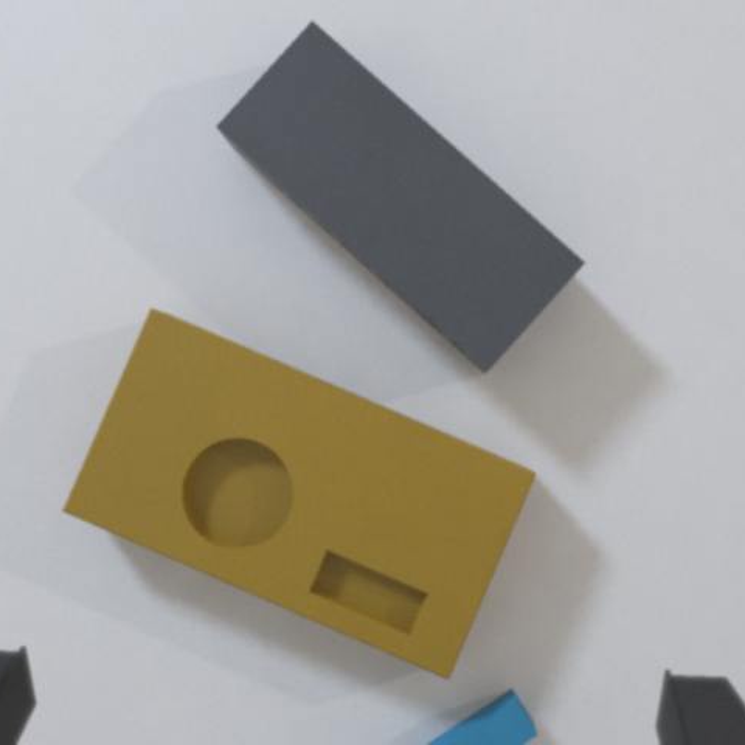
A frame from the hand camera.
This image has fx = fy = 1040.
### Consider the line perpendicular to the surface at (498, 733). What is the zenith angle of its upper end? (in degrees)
0

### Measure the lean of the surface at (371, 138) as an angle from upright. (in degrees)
90

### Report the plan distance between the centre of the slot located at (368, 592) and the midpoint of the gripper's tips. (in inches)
0.1

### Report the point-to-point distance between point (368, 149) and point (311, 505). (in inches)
2.9

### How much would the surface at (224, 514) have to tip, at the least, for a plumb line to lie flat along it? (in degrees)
90

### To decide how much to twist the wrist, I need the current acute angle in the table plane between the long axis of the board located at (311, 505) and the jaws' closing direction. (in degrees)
21

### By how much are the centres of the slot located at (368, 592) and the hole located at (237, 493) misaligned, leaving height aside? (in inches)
1.3

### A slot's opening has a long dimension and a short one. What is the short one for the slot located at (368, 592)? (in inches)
0.4

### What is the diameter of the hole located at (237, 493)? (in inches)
0.9

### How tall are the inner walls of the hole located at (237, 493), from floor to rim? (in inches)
0.2

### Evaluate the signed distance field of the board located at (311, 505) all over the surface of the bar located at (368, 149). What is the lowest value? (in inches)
0.6

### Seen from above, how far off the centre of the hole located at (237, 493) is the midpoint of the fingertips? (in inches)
1.3

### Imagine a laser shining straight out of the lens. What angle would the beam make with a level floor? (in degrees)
86

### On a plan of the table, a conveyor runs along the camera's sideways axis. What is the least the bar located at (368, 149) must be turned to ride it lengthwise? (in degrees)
42

